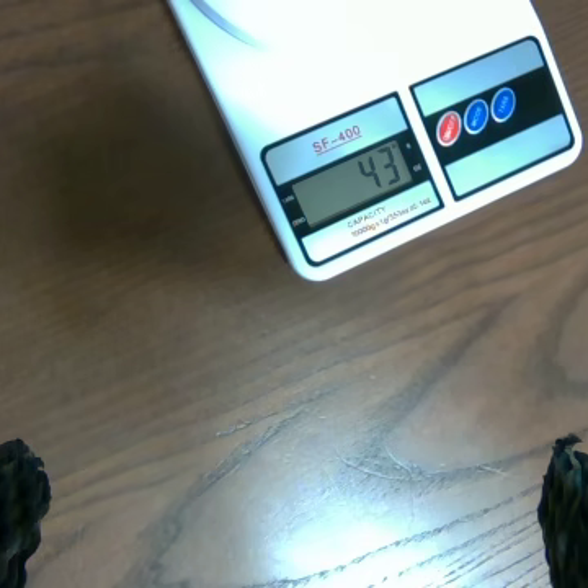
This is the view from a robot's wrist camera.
The breadth of the display located at (x=368, y=177) is about 2cm.
Along its longest axis, the display located at (x=368, y=177) measures 5cm.
